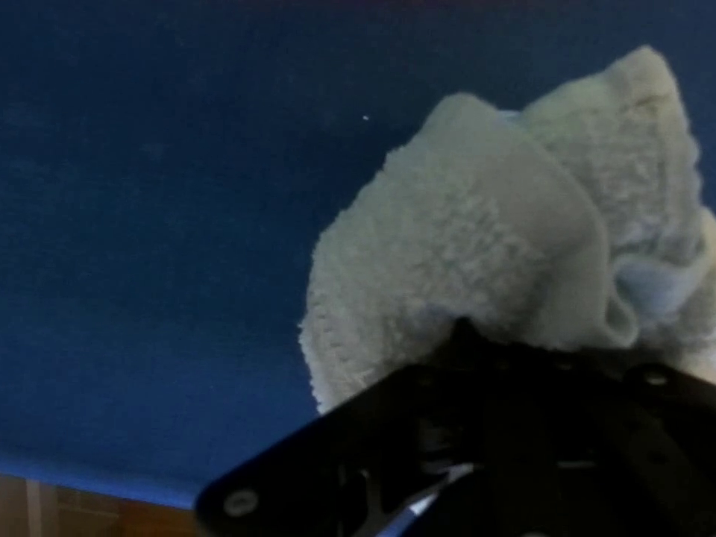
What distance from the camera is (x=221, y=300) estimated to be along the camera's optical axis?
0.247m

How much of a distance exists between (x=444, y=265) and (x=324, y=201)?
108 mm

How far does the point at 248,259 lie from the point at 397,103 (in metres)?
0.091

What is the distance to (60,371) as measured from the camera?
266 mm

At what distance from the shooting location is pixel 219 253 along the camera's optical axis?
0.239 m

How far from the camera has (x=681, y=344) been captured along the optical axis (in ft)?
0.403

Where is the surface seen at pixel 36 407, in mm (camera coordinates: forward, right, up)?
(272, -151, -66)

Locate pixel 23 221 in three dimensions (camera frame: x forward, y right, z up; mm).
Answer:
(244, -140, 20)

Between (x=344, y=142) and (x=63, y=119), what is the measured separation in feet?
0.364

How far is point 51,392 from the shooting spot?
0.269 metres

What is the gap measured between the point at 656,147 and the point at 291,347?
0.179m

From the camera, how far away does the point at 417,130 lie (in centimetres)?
21.4

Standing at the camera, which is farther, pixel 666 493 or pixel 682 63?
pixel 682 63

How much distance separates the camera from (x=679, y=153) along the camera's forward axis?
0.111 metres

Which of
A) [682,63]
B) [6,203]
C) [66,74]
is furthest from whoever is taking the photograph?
[6,203]

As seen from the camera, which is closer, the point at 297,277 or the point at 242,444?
the point at 297,277

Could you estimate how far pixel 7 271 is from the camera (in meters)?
0.252

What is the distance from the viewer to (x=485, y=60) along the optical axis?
0.660ft

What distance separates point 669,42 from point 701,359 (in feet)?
0.421

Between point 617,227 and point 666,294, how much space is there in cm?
2.0

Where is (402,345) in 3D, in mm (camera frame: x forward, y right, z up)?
(136, 11, -19)

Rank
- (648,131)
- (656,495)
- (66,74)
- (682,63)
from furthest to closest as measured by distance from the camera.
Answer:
1. (66,74)
2. (682,63)
3. (648,131)
4. (656,495)

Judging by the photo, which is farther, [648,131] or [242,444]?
[242,444]
